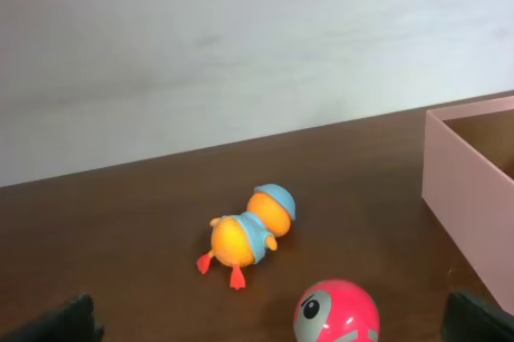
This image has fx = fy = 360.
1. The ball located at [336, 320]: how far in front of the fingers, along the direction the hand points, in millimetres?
Approx. 94 mm.
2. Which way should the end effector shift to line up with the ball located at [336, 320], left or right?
Right!
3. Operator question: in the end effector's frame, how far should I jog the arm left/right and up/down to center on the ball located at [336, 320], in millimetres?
Right 39 mm and down 103 mm.
